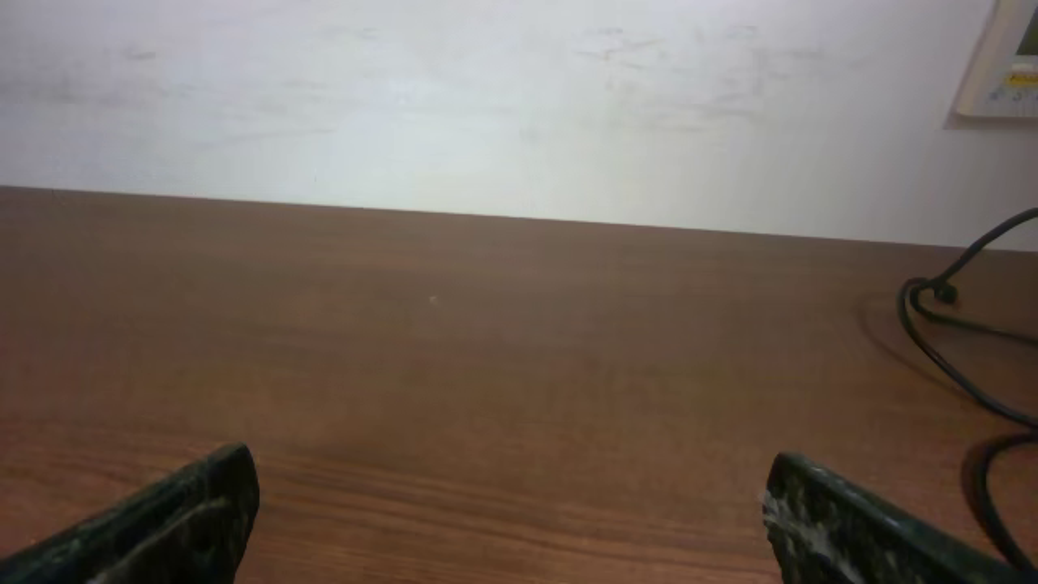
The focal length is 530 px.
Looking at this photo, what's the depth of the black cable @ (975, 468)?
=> 12 inches
